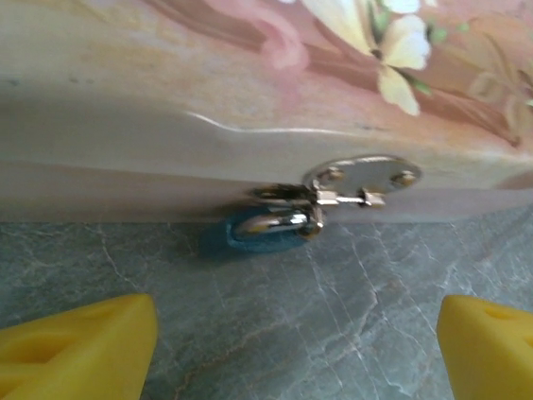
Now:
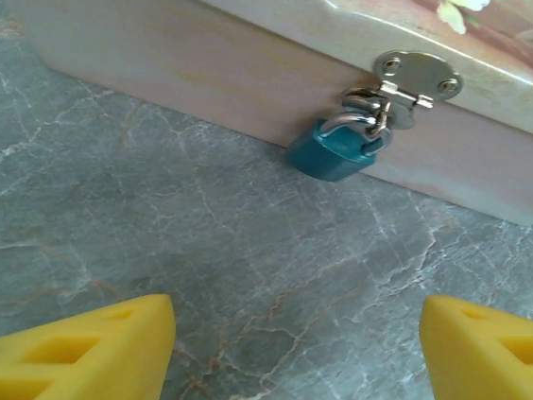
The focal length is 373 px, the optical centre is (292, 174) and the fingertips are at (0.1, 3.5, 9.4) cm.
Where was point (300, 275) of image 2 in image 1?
[219, 344]
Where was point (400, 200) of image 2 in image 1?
[343, 253]
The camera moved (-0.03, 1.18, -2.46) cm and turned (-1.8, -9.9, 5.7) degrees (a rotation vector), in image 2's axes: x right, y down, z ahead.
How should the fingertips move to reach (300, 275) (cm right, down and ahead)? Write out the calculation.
In image 1: (219, 344)
Lens distortion: small
Corrected for the turn = (219, 344) rotated by (1.8, 9.9, -5.7) degrees = (301, 331)
Disparity in y = 331 - 275 = 56 px
Pixels from centre = 331 - 174 = 157 px
Depth = (focal length * move down - pixels from centre * move ahead) / disparity = (373 * 1.18 - 157 * (-2.46)) / 56 = (440.14 - (-386.22)) / 56 = 826.36 / 56 = 14.8 cm
Right of the camera = (x - centre x) * depth / focal length = (300 - 292) * 14.8 / 373 = 0.3 cm
Down from the camera = (y - centre y) * depth / focal length = (275 - 174) * 14.8 / 373 = 4.0 cm
Offset = (right, down, depth) - fingertips = (0.3, 4.0, 14.8) - (0.1, 3.5, 9.4) = (0.2, 0.5, 5.4) cm
Between the fingers? no
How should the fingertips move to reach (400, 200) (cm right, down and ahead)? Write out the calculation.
In image 1: (343, 253)
Lens distortion: small
Corrected for the turn = (343, 253) rotated by (1.8, 9.9, -5.7) degrees = (418, 235)
Disparity in y = 235 - 200 = 35 px
Pixels from centre = 235 - 174 = 61 px
Depth = (focal length * move down - pixels from centre * move ahead) / disparity = (373 * 1.18 - 61 * (-2.46)) / 35 = (440.14 - (-150.06)) / 35 = 590.2 / 35 = 16.9 cm
Right of the camera = (x - centre x) * depth / focal length = (400 - 292) * 16.9 / 373 = 4.9 cm
Down from the camera = (y - centre y) * depth / focal length = (200 - 174) * 16.9 / 373 = 1.2 cm
Offset = (right, down, depth) - fingertips = (4.9, 1.2, 16.9) - (0.1, 3.5, 9.4) = (4.8, -2.3, 7.5) cm
Between the fingers? no
